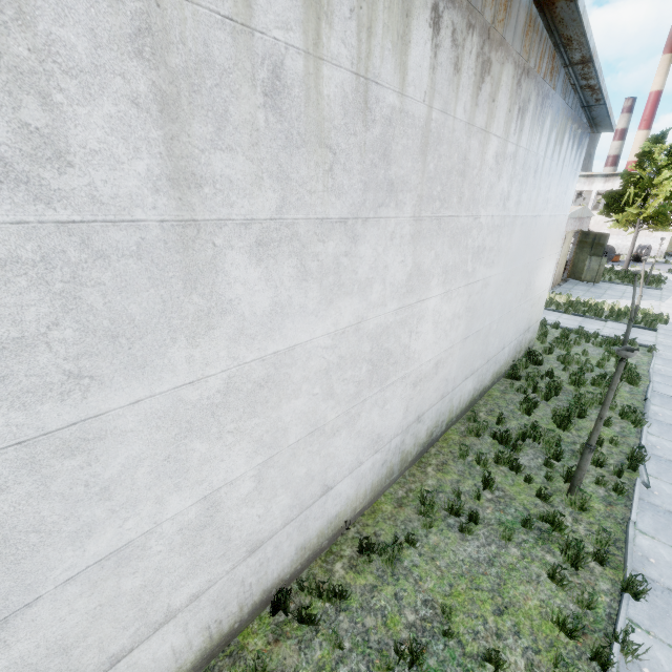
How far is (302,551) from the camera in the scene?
17.0 ft

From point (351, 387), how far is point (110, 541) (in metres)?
3.13

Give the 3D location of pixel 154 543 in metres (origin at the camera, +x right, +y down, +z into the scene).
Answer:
(-1.72, 1.97, 3.19)

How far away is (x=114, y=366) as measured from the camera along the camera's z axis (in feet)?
8.25

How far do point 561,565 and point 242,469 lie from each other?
5.12 metres

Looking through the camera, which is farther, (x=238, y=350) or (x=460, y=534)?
(x=460, y=534)

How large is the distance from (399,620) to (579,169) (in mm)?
14067

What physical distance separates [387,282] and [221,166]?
282cm

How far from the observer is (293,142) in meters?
3.11

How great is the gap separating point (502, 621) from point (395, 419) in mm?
3181

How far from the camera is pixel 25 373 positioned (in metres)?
2.14

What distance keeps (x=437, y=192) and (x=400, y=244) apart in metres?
1.15

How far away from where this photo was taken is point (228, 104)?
260 cm

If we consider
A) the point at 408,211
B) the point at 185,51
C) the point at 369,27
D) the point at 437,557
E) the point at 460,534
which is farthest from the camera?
the point at 460,534

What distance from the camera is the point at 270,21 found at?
2.66 meters

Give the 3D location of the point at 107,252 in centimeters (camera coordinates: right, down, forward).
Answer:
(-155, -57, 229)

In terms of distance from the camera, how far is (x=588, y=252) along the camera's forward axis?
86.4 ft

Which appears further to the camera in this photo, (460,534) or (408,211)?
(460,534)

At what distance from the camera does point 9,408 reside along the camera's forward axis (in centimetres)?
213

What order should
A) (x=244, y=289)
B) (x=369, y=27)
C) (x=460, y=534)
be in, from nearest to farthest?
1. (x=244, y=289)
2. (x=369, y=27)
3. (x=460, y=534)

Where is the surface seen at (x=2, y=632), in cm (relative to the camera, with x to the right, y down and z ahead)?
(-243, 216, 245)

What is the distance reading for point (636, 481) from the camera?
716cm
